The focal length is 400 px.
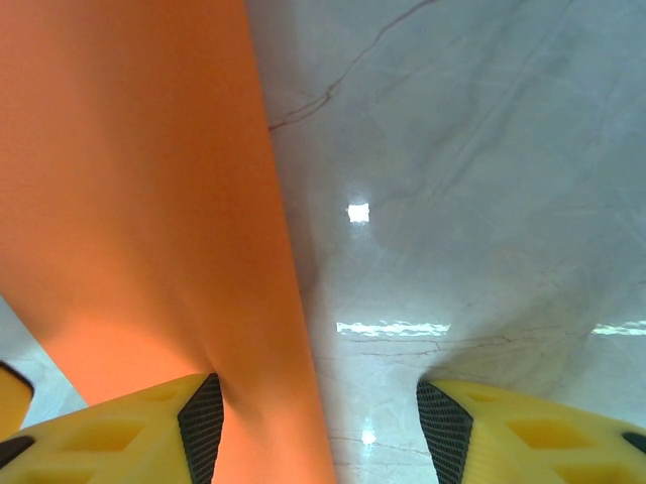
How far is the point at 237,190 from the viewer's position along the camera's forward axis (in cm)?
6.5

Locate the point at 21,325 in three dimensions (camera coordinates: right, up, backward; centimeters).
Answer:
(-8.9, -2.4, -11.7)

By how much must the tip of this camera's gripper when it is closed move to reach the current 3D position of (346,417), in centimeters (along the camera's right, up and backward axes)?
(0.6, -1.1, -1.1)

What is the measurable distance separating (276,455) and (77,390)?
0.077m

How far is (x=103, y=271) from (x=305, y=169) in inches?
2.14

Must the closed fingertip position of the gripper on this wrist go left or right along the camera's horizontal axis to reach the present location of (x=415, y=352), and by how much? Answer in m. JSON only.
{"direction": "right", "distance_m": 0.019}

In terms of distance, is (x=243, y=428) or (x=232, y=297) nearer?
(x=232, y=297)

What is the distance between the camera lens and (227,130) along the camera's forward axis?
0.060m

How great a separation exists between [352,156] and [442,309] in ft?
0.111

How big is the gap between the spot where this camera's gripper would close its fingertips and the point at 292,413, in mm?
11

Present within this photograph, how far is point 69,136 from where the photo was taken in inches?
2.67

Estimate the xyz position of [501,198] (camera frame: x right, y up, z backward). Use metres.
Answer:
(0.027, 0.007, -0.058)

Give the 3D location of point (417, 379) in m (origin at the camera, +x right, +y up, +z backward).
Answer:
(0.022, -0.030, -0.087)

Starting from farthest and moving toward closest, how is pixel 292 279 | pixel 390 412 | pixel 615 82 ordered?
pixel 390 412
pixel 292 279
pixel 615 82

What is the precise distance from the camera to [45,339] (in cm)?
11.7

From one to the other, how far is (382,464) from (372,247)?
78mm

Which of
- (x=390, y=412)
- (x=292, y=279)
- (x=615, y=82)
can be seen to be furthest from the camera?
(x=390, y=412)

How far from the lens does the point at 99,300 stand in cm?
9.4

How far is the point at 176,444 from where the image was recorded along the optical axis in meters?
0.067

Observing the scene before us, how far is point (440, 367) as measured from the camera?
0.274ft

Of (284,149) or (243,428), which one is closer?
(284,149)

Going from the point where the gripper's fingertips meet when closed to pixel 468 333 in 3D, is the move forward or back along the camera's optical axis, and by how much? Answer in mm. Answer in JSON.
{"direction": "back", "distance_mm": 17}

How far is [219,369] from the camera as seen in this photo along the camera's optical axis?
92 millimetres

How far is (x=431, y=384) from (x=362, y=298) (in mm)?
27

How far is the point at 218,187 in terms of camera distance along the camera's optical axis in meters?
0.066

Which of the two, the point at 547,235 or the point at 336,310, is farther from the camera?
the point at 336,310

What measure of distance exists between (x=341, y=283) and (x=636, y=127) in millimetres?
50
